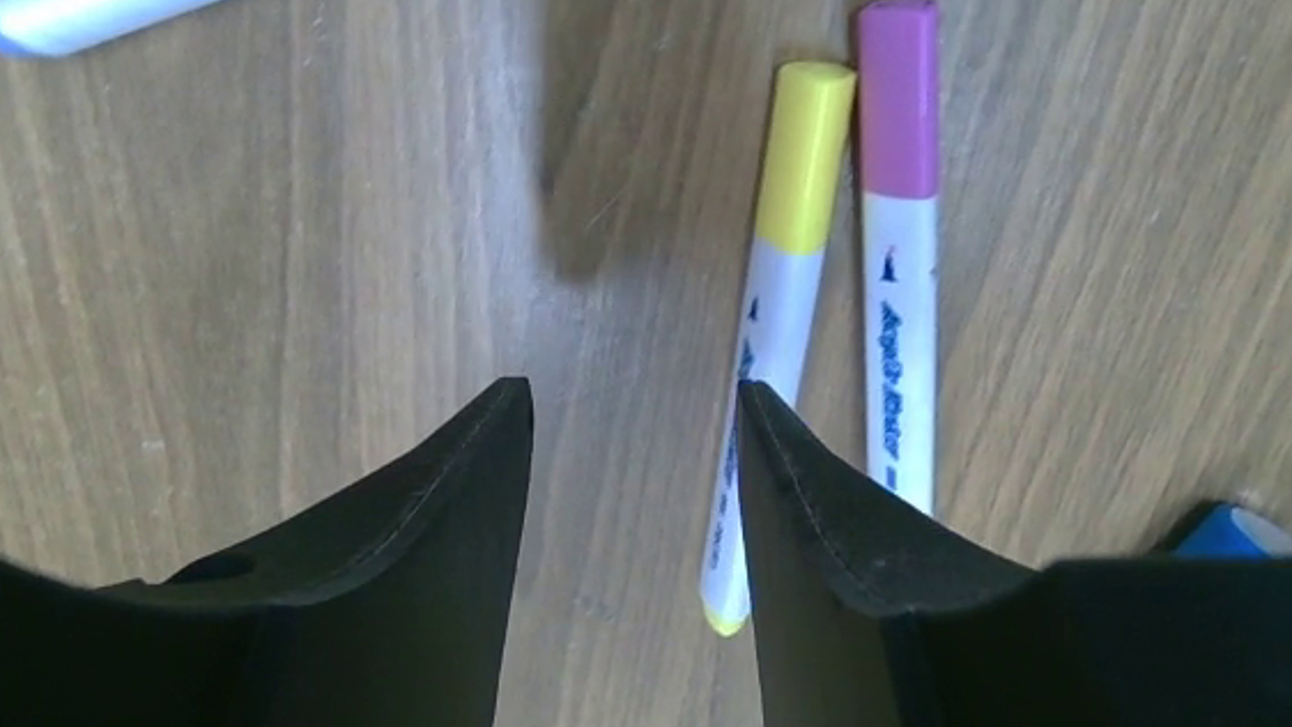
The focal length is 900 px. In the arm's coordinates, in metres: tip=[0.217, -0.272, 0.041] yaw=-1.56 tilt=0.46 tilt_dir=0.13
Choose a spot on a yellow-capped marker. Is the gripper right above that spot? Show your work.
Yellow-capped marker: at (814, 90)
Spot straight below the gripper: (645, 327)
Offset right in the image ≈ 0.028 m
Offset up in the image ≈ 0.048 m
Image right, in the arm's axes = (cos(yaw), sin(yaw)) = (cos(-1.56), sin(-1.56)) = (0.011, -1.000)
Image up, in the arm's axes = (-sin(yaw), cos(yaw)) = (1.000, 0.011)
Move = offset right * image right + offset up * image up = 0.028 * (0.011, -1.000) + 0.048 * (1.000, 0.011) = (0.048, -0.027) m
New position = tip + move = (0.217, -0.272) + (0.048, -0.027) = (0.265, -0.299) m
Length of the move = sqrt(0.048^2 + (-0.027)^2) = 0.055 m
Lined up (within 0.02 m)? 0.055 >= 0.02, so no
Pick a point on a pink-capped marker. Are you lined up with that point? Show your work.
Pink-capped marker: at (897, 60)
Spot straight below the gripper: (645, 327)
Offset right in the image ≈ 0.041 m
Offset up in the image ≈ 0.053 m
Image right, in the arm's axes = (cos(yaw), sin(yaw)) = (cos(-1.56), sin(-1.56)) = (0.011, -1.000)
Image up, in the arm's axes = (-sin(yaw), cos(yaw)) = (1.000, 0.011)
Move = offset right * image right + offset up * image up = 0.041 * (0.011, -1.000) + 0.053 * (1.000, 0.011) = (0.053, -0.040) m
New position = tip + move = (0.217, -0.272) + (0.053, -0.040) = (0.270, -0.312) m
Length of the move = sqrt(0.053^2 + (-0.040)^2) = 0.066 m
Lined up (within 0.02 m)? 0.066 >= 0.02, so no
